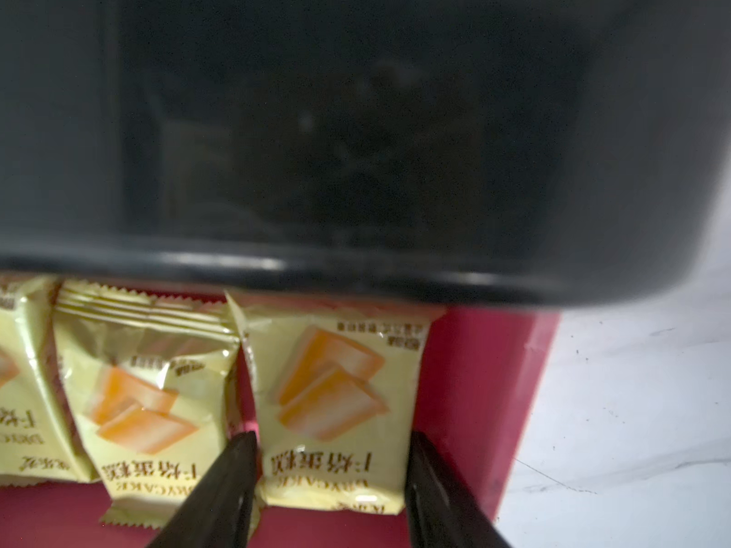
- Which would the camera see as farther away: point (283, 451) or point (631, 489)?
- point (631, 489)
- What's the distance to point (193, 491) from the camera position?
- about 66 mm
- So how far away from us is point (202, 441) in this picture?
- about 82 mm
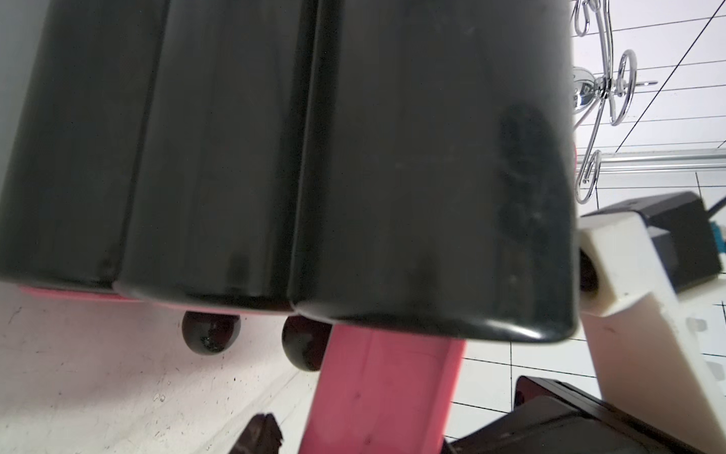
- Which would the camera see as farther away: point (201, 427) or point (72, 393)?
- point (201, 427)
- What's the distance to point (453, 148) from the camera position?
- about 66 mm
- So how far away from us is point (486, 125) in this picture?
- about 68 mm
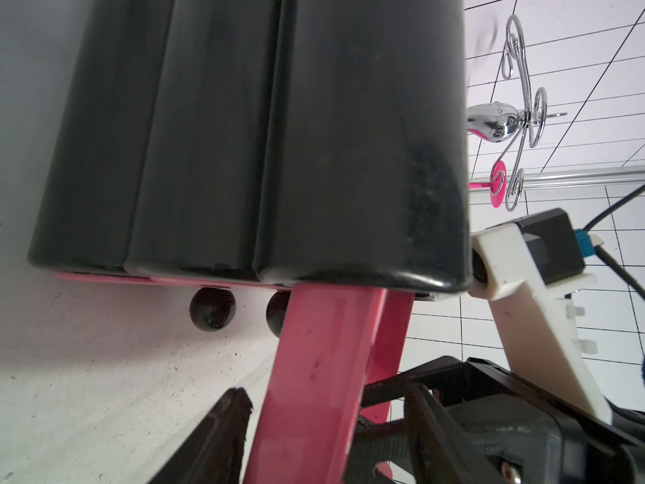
- Which would the camera see as farther away: point (127, 319) or point (286, 374)?
- point (127, 319)
- What's the distance to point (283, 380) from the camera position?
- about 76 mm
- So how far away from us is point (103, 169) in this picture?
- about 101 mm
